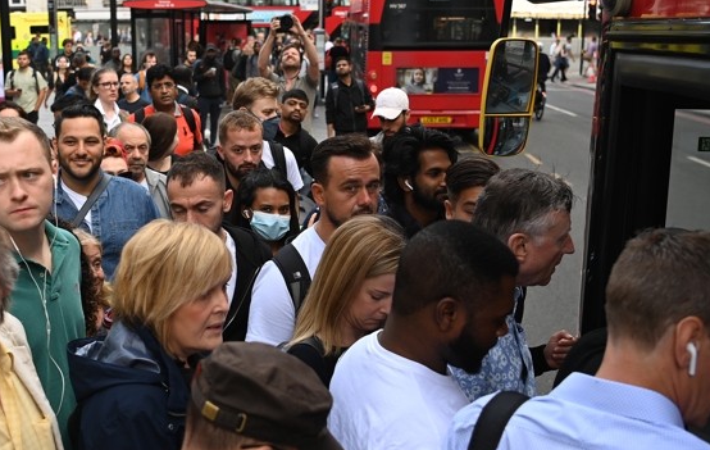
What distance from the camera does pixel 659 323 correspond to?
181cm

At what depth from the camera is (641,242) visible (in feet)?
6.40

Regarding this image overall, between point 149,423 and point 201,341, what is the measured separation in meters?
0.32

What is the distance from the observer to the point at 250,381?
1.71 metres

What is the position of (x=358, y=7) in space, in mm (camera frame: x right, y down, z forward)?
(55, -5192, 22209)

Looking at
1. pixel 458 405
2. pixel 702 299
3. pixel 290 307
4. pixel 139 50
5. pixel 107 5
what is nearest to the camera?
pixel 702 299

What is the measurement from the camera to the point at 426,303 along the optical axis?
231 cm

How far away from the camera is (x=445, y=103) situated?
59.9 ft

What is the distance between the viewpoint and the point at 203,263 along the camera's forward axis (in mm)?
2617

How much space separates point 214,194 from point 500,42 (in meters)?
1.50

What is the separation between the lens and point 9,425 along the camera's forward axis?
2.46m

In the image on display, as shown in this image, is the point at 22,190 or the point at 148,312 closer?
the point at 148,312

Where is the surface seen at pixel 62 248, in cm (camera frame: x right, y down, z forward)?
(-116, 9, 357)

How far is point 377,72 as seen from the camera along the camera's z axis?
18.2 metres

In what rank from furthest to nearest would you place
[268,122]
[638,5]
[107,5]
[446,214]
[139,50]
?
[107,5] > [139,50] > [268,122] > [446,214] > [638,5]

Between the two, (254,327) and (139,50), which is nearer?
(254,327)

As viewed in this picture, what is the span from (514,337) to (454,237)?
35.7 inches

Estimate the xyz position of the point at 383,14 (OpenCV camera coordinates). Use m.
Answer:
(0.54, -4.06, 18.03)

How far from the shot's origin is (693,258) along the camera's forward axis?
1.82 metres

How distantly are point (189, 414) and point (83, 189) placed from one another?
12.0 feet

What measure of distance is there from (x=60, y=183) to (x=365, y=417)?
3487mm

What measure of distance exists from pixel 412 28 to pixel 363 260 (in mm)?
15661

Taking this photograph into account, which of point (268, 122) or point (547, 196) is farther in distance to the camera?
point (268, 122)
